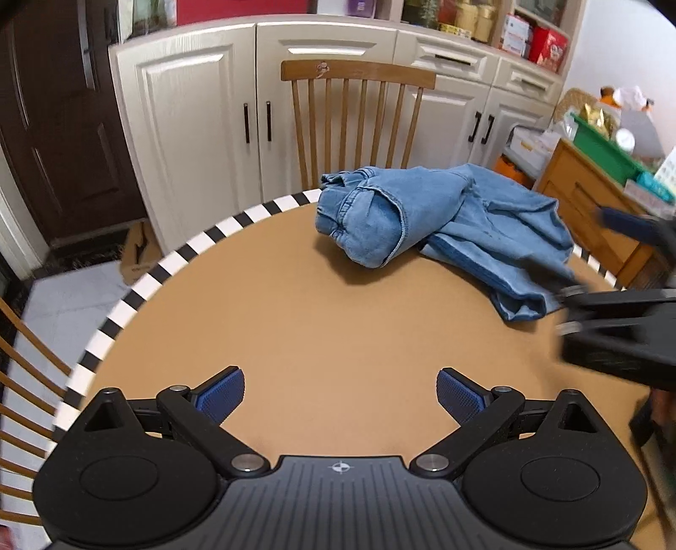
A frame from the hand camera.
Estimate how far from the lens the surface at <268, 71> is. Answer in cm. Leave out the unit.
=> 76.9
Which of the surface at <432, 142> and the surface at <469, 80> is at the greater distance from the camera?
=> surface at <432, 142>
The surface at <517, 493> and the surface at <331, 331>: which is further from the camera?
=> surface at <331, 331>
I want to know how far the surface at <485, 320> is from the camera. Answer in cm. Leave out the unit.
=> 32.5
